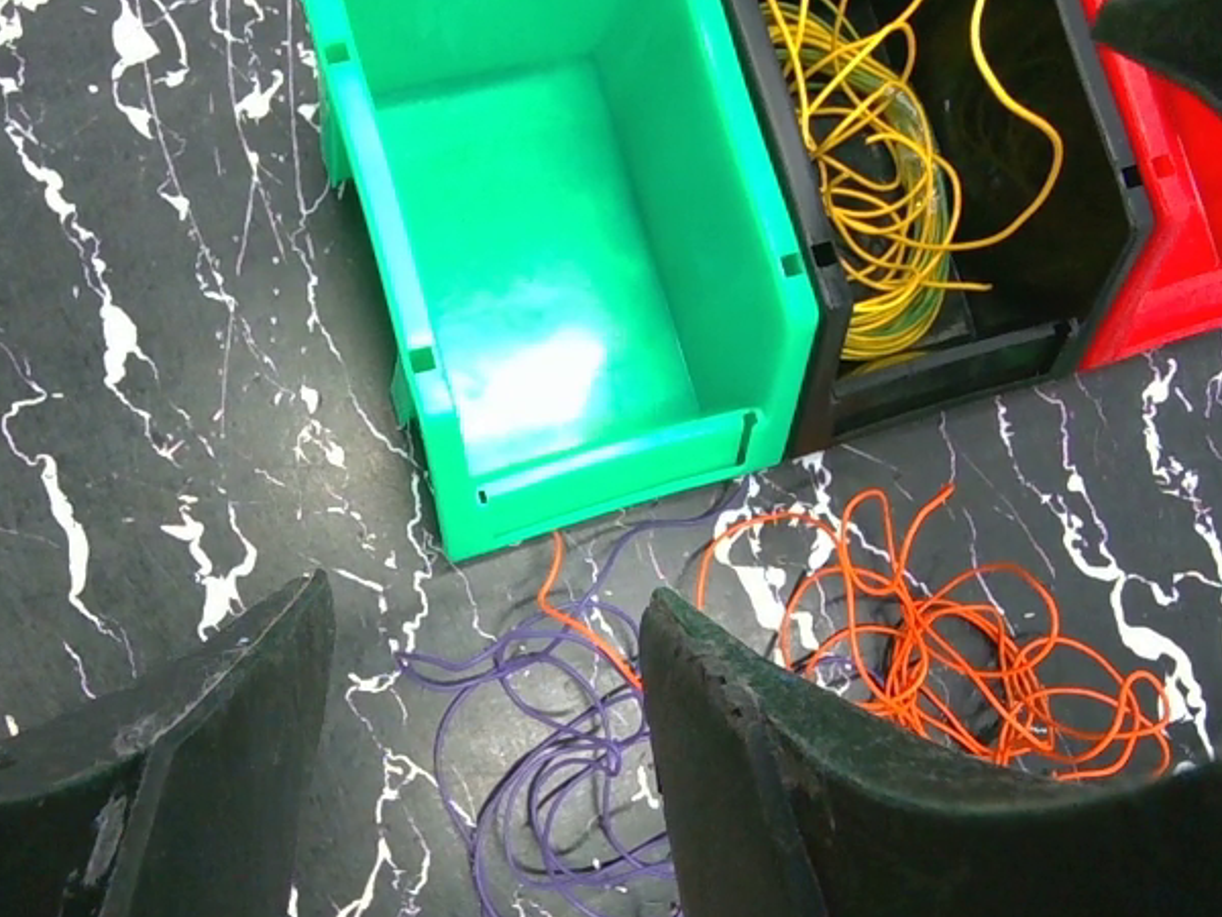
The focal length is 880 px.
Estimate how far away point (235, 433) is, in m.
0.307
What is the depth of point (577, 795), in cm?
31.4
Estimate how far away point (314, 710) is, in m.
0.140
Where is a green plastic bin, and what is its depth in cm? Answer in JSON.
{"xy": [542, 135], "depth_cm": 32.9}
